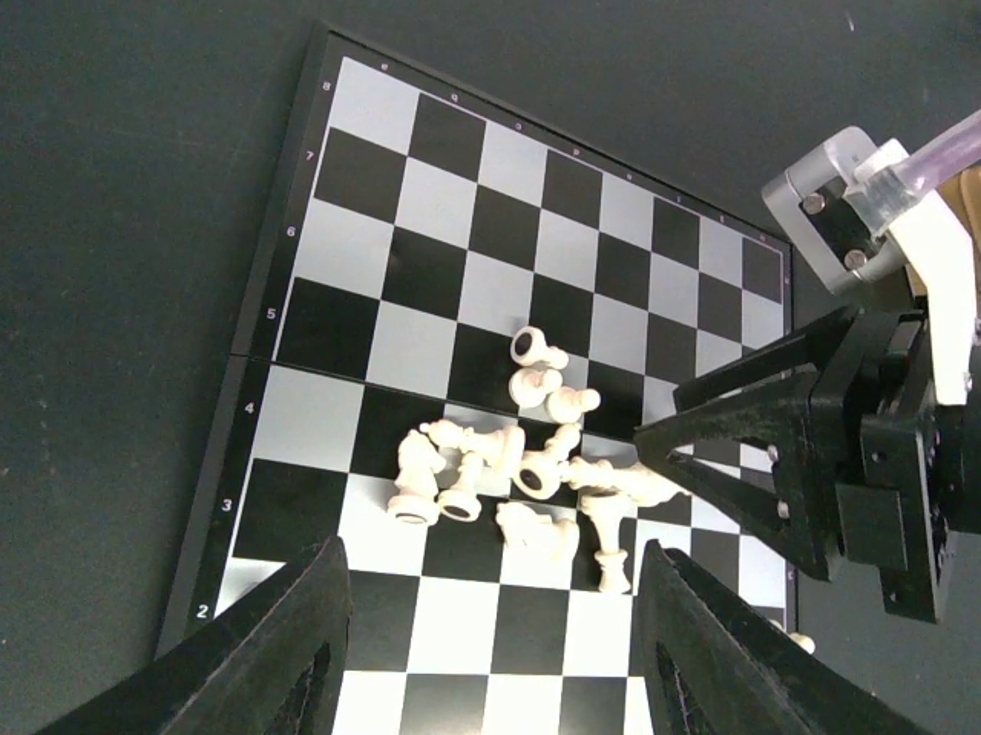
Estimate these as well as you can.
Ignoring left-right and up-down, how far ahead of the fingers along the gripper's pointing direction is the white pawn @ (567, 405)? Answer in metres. 0.141 m
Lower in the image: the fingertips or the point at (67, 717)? the point at (67, 717)
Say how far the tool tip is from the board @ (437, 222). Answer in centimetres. 17.5 cm
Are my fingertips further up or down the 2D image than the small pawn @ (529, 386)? down
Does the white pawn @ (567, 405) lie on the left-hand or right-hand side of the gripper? right
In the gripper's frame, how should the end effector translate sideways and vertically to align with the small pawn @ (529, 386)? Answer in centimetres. right: 1.2 cm, then down: 3.6 cm
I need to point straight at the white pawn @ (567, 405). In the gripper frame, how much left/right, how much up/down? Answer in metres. right: 0.027 m, then down: 0.046 m
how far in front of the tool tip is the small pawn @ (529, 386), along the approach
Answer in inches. 5.4 in
